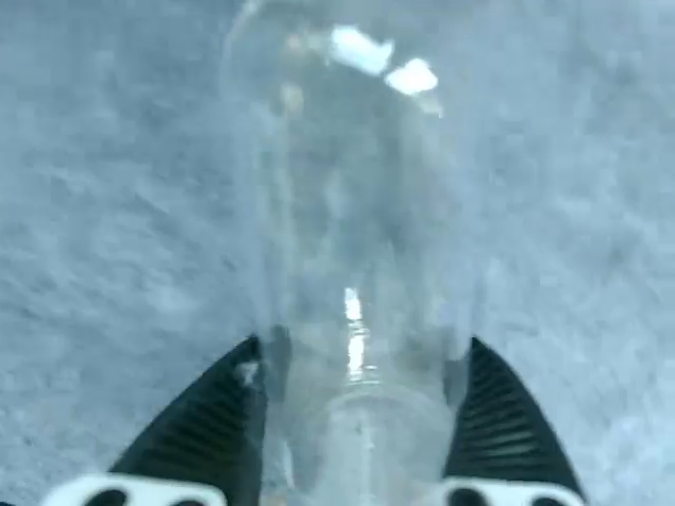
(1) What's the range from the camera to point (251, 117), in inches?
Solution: About 3.7 inches
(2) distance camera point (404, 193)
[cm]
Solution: About 9.7 centimeters
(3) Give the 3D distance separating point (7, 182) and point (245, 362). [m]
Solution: About 0.068 meters
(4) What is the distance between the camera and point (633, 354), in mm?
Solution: About 123 millimeters
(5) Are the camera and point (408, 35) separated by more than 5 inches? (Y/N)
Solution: N
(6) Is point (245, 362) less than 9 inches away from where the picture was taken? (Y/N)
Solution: Y
